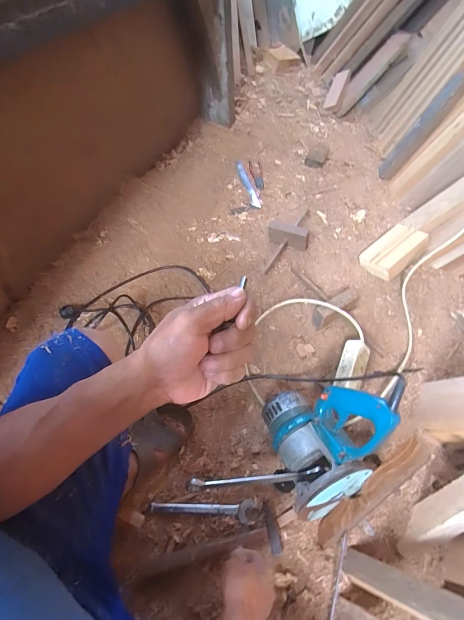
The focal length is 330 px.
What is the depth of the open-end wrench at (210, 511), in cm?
67.8
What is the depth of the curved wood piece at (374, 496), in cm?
60.5
